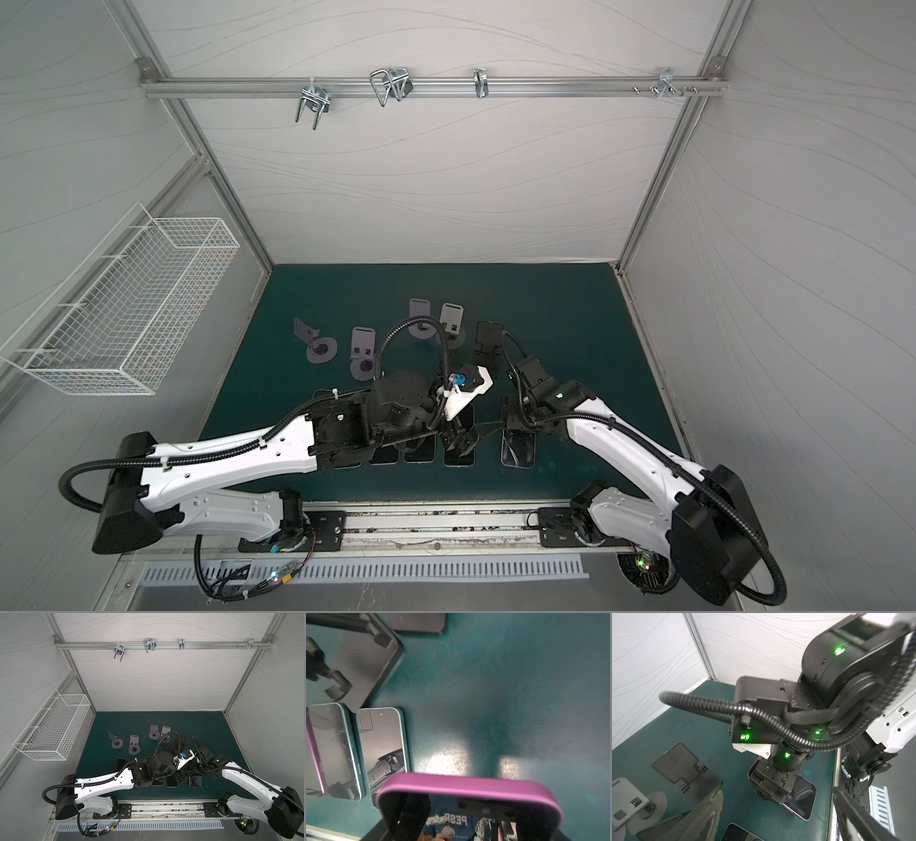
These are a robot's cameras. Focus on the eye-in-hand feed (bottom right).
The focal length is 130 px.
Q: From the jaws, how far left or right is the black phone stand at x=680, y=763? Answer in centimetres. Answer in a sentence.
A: Seen from the wrist camera, the black phone stand at x=680, y=763 is offset from the fingertips by 22.6 centimetres to the left.
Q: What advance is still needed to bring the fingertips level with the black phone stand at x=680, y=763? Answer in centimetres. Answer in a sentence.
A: In the pointing direction, the distance still to close between the jaws and the black phone stand at x=680, y=763 is 17.0 centimetres.
